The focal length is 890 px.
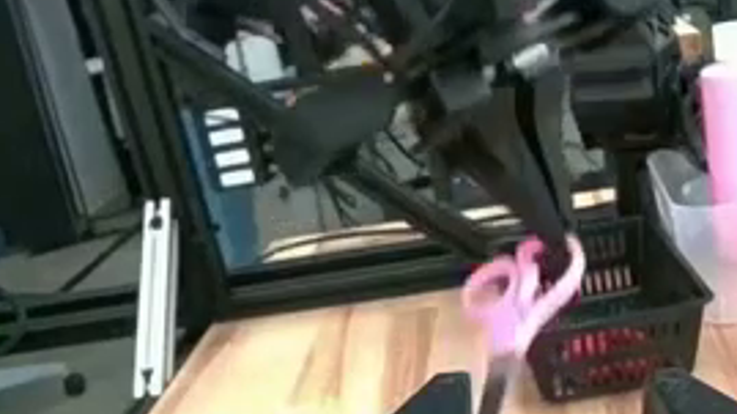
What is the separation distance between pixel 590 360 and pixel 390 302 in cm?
23.8

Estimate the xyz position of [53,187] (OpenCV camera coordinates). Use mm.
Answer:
(-1281, -69, 3923)

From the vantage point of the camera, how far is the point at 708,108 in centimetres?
58.0

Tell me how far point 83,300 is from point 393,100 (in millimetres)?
523

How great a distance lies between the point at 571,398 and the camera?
0.491m

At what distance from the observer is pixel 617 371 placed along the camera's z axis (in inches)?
18.89

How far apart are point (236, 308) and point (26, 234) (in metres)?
3.496

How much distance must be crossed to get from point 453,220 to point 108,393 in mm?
2320

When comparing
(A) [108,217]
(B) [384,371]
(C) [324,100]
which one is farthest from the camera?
(A) [108,217]

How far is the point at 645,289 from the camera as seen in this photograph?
0.579m

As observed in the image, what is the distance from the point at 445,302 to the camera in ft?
2.190

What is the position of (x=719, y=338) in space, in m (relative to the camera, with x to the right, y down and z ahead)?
(0.213, 0.080, 0.520)

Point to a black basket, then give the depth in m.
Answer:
(604, 341), 0.472 m

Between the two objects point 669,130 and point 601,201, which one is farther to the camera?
point 601,201

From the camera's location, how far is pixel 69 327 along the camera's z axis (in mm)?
775

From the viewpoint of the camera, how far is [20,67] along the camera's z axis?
3.805 m

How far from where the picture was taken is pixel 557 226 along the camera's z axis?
1.251ft

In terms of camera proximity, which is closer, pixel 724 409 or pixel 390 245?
pixel 724 409
